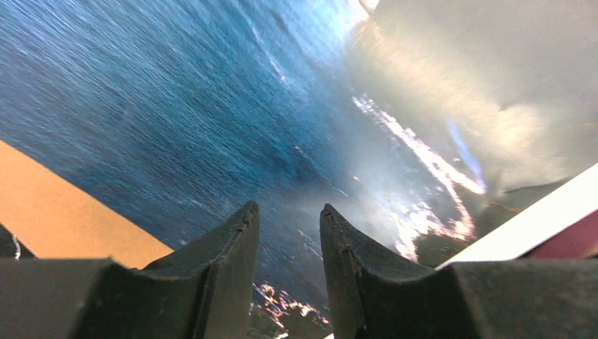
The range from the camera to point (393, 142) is 16 cm.
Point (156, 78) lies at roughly 14 cm from the camera.
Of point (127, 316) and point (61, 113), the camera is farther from point (61, 113).
